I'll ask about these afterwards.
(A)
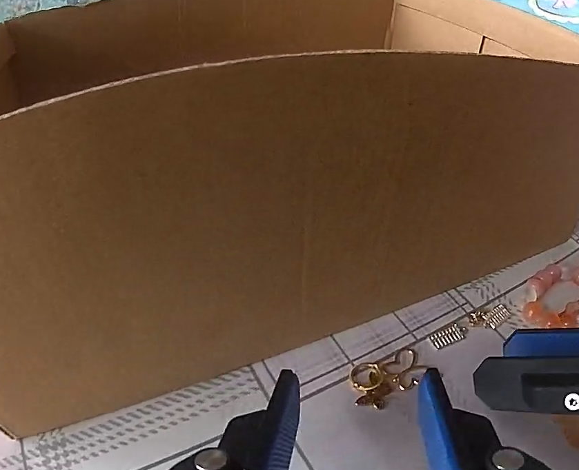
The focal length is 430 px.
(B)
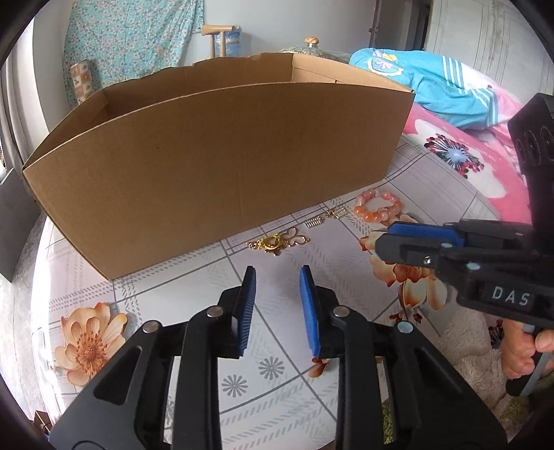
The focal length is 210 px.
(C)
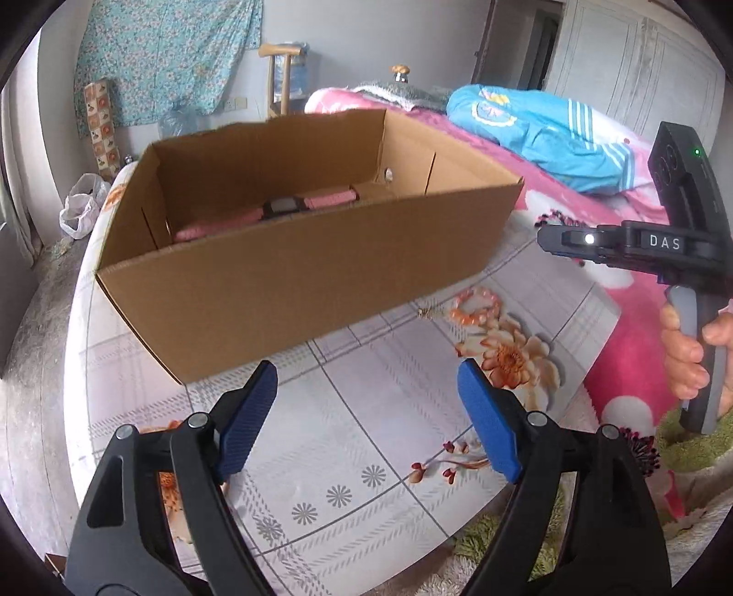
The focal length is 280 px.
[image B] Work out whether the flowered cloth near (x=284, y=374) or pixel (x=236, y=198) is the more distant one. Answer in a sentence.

Pixel (x=236, y=198) is more distant.

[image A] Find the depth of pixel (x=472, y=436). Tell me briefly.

Close to 8.0 centimetres.

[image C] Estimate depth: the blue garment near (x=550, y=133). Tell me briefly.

51.9 centimetres from the camera.

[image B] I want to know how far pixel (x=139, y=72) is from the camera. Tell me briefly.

Approximately 125.4 centimetres.

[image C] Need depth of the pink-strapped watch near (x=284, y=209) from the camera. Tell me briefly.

Depth: 29.1 centimetres.

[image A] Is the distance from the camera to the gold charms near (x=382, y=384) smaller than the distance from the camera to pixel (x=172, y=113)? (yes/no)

no

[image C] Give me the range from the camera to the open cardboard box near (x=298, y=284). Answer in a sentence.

It's roughly 15.4 centimetres from the lens.

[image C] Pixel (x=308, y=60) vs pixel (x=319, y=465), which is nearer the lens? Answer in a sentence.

Pretty sure it's pixel (x=319, y=465).

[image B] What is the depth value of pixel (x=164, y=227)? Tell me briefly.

12.5 centimetres, roughly.

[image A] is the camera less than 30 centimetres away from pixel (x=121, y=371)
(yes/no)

yes

